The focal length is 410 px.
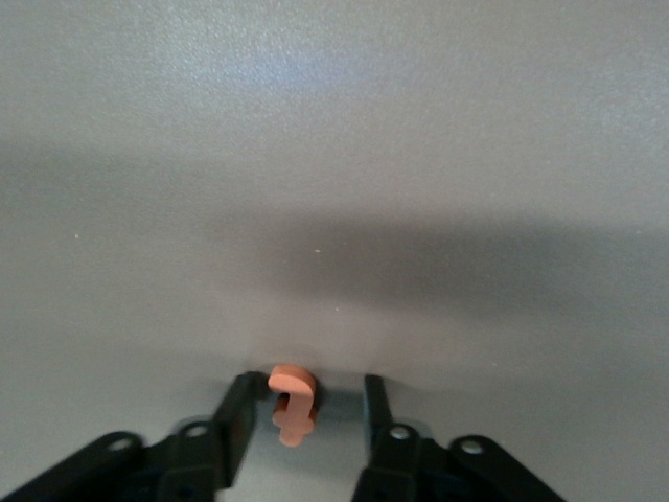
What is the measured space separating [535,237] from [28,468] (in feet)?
0.755

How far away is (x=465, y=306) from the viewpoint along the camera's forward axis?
0.477ft

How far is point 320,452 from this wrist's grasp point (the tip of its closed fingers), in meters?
0.022

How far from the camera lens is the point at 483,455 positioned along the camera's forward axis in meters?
0.104

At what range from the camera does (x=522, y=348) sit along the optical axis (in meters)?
0.147

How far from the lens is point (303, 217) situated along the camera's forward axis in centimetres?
14.2

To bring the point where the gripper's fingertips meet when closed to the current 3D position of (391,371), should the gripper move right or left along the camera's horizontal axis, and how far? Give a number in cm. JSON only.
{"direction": "right", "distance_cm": 3.1}

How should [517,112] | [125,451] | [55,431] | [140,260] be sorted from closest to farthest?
[125,451] < [517,112] < [140,260] < [55,431]

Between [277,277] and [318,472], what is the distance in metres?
0.085

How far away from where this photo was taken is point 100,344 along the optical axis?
16.0cm

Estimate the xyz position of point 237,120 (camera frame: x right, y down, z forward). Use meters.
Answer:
(-0.033, -0.044, 0.136)

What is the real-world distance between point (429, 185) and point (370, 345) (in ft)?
0.204

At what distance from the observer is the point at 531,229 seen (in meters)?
0.137

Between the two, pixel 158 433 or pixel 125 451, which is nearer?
pixel 125 451

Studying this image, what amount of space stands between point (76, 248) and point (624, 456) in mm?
224

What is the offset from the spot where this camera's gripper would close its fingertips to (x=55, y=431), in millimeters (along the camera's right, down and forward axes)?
(-109, 17, 8)

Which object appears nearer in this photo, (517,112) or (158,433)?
(517,112)

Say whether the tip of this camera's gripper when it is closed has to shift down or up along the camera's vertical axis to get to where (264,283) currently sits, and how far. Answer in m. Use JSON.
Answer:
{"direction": "up", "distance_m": 0.048}

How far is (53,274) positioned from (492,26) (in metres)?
0.178

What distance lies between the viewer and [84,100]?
0.138 metres

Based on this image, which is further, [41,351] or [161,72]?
[41,351]

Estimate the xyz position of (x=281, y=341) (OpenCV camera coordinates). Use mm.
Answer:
(-21, 34, 154)

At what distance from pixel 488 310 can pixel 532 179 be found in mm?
48

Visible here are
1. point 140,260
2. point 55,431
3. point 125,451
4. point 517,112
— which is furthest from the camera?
point 55,431

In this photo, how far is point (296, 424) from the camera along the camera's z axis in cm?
15.3

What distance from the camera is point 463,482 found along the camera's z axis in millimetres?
101

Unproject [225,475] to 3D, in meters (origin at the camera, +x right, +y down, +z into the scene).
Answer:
(-0.034, 0.068, 0.122)
